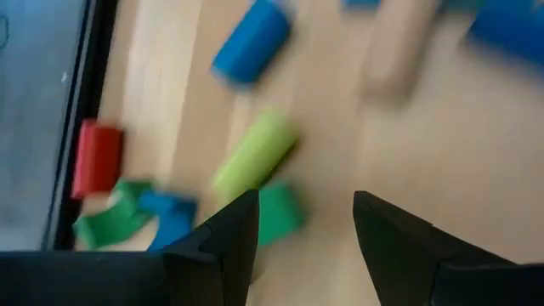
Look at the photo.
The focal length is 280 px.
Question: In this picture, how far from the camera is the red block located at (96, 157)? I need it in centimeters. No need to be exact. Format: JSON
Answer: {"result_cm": 23}

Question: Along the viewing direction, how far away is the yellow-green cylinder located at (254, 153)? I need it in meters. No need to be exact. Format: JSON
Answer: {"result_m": 0.17}

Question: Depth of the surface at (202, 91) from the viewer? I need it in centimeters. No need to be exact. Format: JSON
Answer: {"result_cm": 22}

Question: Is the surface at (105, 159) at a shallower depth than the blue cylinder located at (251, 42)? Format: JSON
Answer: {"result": false}

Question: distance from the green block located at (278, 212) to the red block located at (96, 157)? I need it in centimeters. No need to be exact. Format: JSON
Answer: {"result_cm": 17}

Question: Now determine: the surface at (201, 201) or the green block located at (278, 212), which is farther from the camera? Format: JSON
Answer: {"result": "surface at (201, 201)"}

